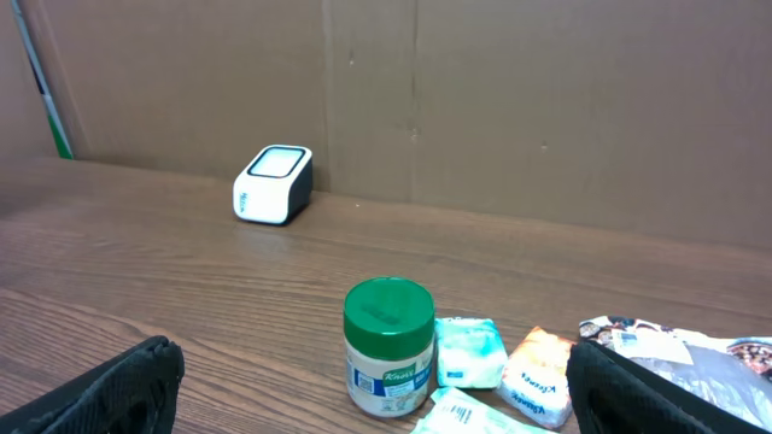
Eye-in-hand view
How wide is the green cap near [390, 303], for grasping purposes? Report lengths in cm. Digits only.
6.0
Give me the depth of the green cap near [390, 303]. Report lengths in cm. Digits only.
27.5
